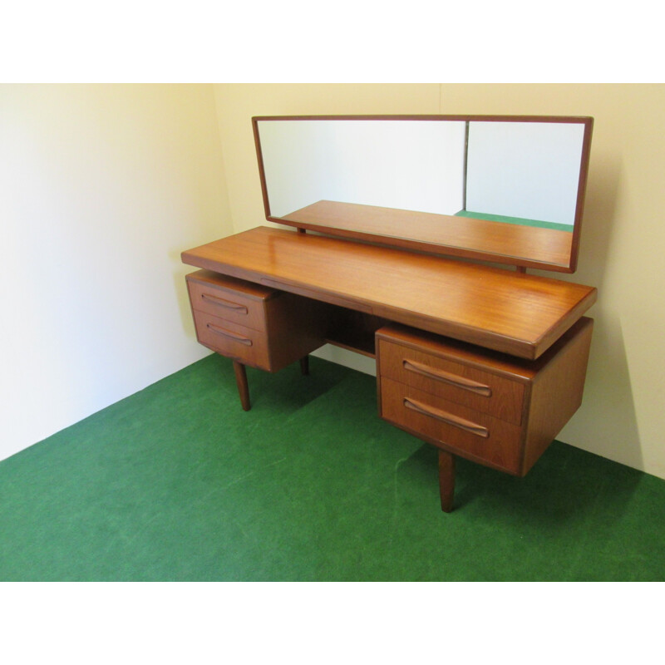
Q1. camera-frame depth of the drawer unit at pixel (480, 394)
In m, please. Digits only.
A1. 2.396

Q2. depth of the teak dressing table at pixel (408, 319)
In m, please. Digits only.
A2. 2.477

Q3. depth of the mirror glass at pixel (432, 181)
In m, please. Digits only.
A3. 2.805

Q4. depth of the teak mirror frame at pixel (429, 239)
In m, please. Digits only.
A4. 2.831

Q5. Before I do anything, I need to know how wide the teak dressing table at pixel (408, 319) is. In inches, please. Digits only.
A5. 48.5

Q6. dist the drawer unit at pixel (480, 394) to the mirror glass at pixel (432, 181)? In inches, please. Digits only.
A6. 30.5

